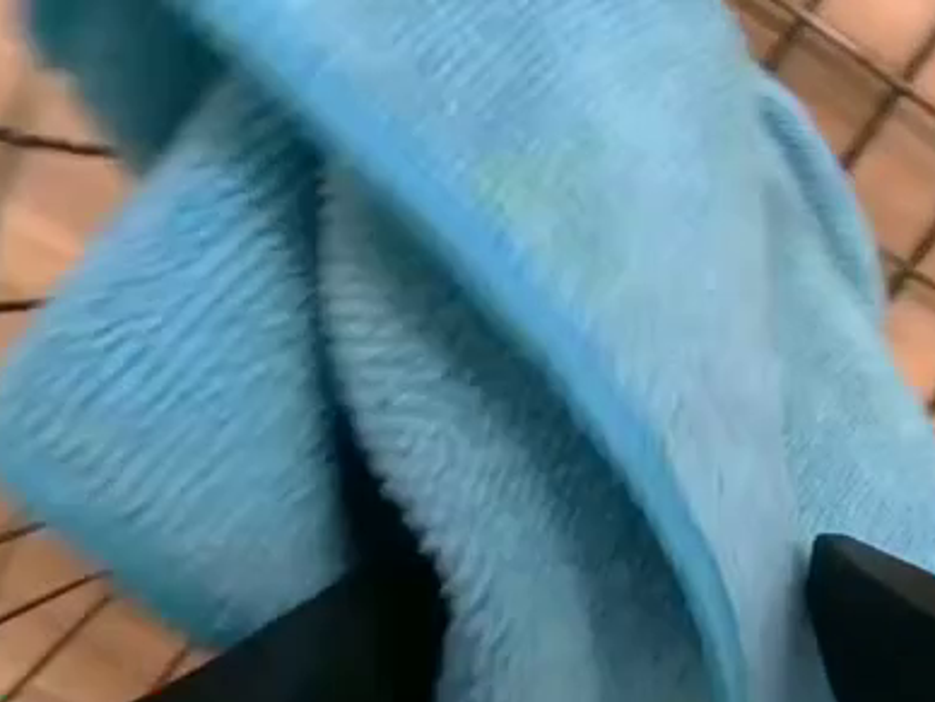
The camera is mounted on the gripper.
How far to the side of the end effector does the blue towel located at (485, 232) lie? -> 1.8 centimeters left
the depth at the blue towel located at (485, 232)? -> 7.6 centimeters
